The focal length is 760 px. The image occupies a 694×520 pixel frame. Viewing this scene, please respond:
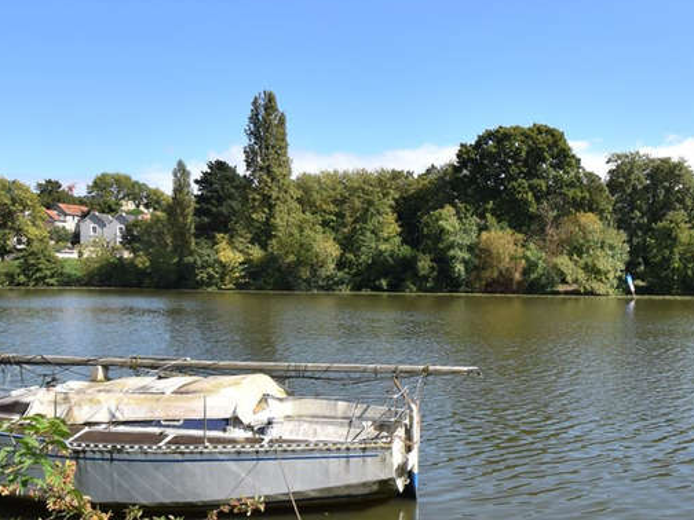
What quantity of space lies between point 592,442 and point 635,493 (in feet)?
12.3

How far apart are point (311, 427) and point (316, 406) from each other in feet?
2.13

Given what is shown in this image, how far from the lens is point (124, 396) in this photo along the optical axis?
623 inches

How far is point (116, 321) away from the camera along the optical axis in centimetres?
5057

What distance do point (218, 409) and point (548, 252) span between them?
64.4 metres

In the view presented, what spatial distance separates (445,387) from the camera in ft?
80.6

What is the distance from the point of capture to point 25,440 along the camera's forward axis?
5.54 m

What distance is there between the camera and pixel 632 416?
19.7 metres

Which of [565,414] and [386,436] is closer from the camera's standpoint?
[386,436]

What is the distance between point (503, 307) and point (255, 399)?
44115mm

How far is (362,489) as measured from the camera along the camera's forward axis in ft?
44.8

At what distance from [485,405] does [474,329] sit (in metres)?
19.8

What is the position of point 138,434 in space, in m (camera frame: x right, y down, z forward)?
(-3.78, 3.37, 15.57)

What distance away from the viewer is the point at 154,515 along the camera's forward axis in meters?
14.2

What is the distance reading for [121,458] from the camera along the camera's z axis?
1380 centimetres

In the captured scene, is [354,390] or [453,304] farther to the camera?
[453,304]

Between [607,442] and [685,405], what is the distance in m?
5.15

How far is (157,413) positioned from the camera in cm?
1543

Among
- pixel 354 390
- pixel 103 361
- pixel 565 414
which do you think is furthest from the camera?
pixel 354 390

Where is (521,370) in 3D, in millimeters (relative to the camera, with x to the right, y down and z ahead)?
(6536, 4176, 27386)

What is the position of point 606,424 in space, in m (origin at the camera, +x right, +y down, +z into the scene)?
(6.86, 4.39, 18.94)

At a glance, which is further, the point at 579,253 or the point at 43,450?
the point at 579,253

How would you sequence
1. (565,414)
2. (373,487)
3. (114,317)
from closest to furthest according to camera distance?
(373,487) < (565,414) < (114,317)
